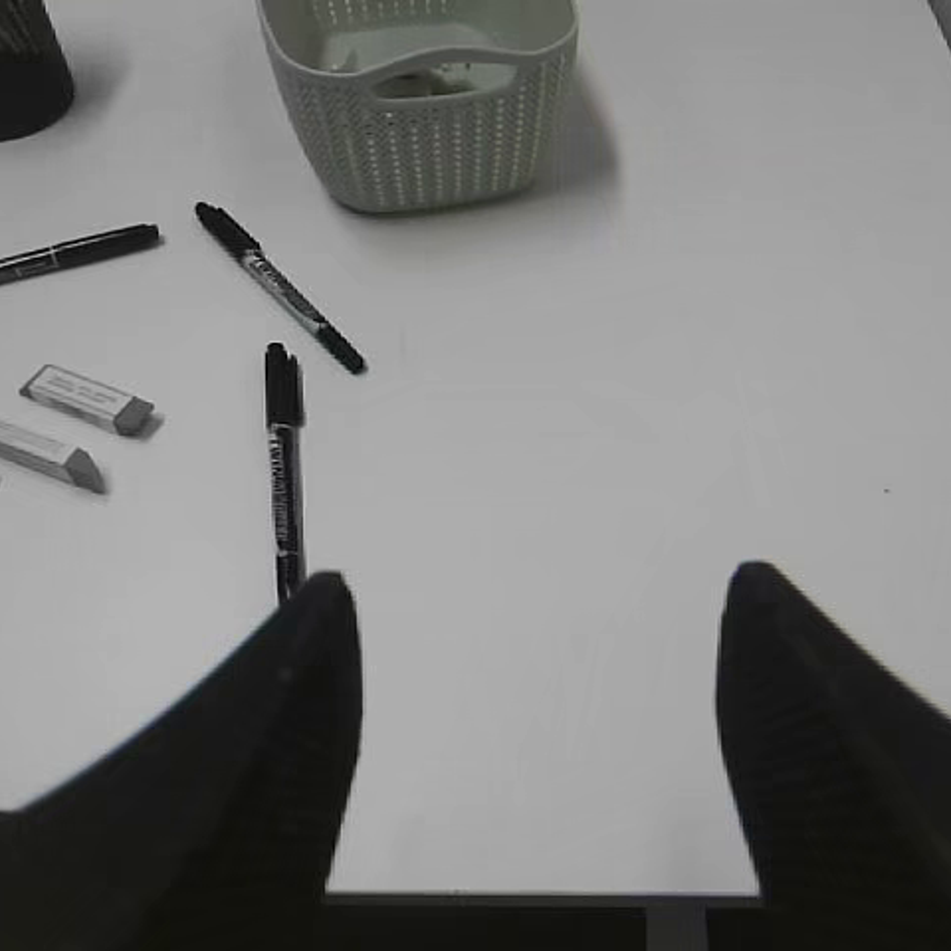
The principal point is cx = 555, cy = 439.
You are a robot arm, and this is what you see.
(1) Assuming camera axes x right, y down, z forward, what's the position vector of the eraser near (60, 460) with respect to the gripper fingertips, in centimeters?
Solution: (-19.8, -1.6, 27.5)
